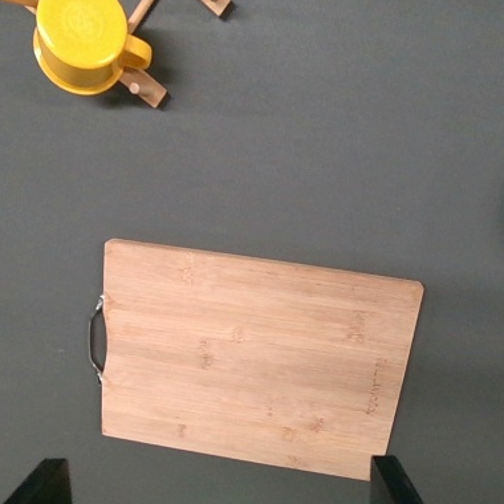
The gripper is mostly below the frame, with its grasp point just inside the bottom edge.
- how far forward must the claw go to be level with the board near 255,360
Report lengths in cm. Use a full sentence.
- The gripper's remaining advance to be level with the board near 255,360 is 39 centimetres.
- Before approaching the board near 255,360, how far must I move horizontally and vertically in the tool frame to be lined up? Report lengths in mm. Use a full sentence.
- The sideways and vertical offset from the gripper's axis to the board near 255,360 is 10 millimetres to the right and 42 millimetres down.
